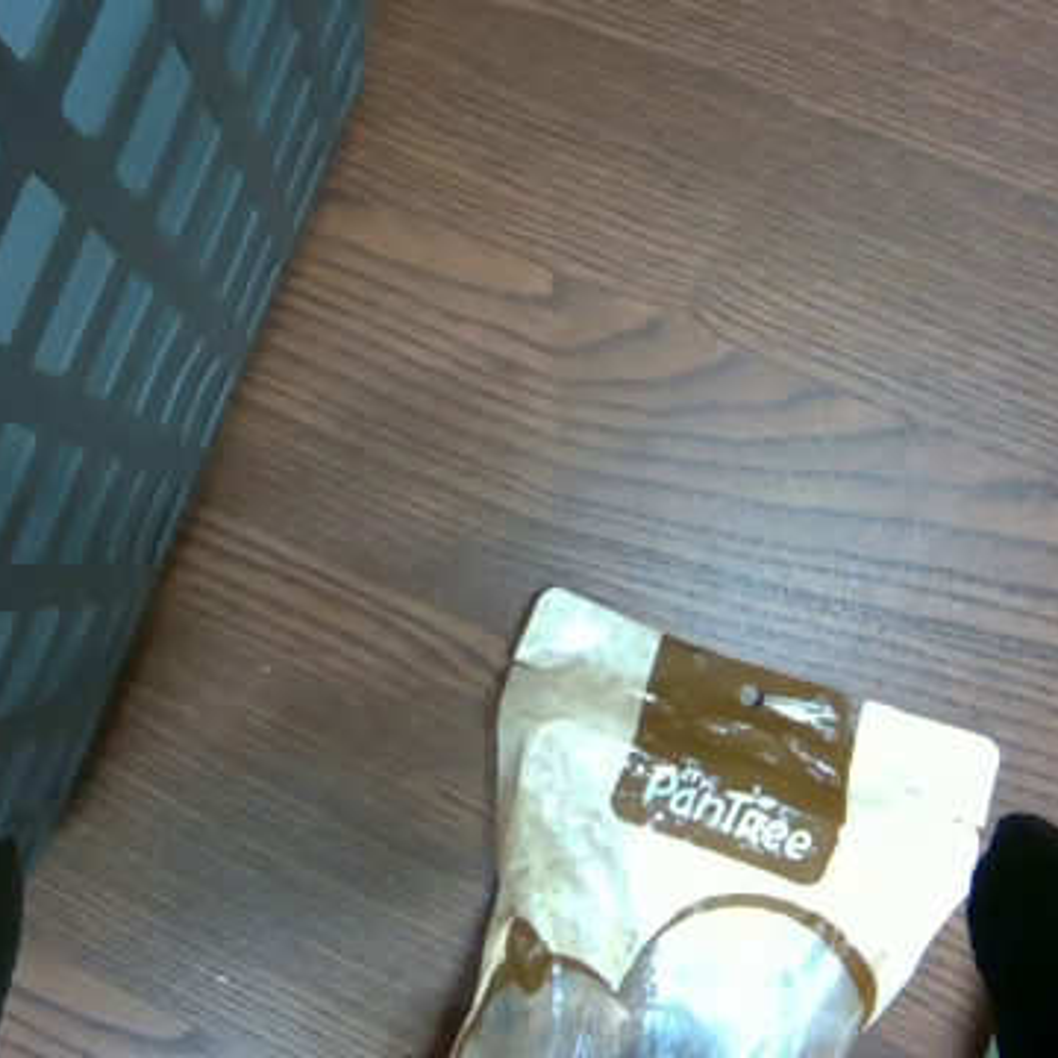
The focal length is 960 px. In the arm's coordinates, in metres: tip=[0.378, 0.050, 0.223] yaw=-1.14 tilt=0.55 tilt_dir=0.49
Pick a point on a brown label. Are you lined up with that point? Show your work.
Brown label: at (736, 777)
Going straight down, the gripper lands at: (482, 697)
Gap right in the picture: about 0.080 m
Gap up in the picture: about -0.022 m
Picture right, in the arm's axes = (cos(yaw), sin(yaw)) = (cos(-1.14), sin(-1.14)) = (0.418, -0.909)
Picture up, in the arm's axes = (-sin(yaw), cos(yaw)) = (0.909, 0.418)
Move = gap right * picture right + gap up * picture up = 0.080 * (0.418, -0.909) + (-0.022) * (0.909, 0.418) = (0.013, -0.082) m
Target = tip + move = (0.378, 0.050) + (0.013, -0.082) = (0.391, -0.032) m
Distance to move = sqrt(0.013^2 + (-0.082)^2) = 0.083 m
Lined up (within 0.02 m)? 0.083 >= 0.02, so no
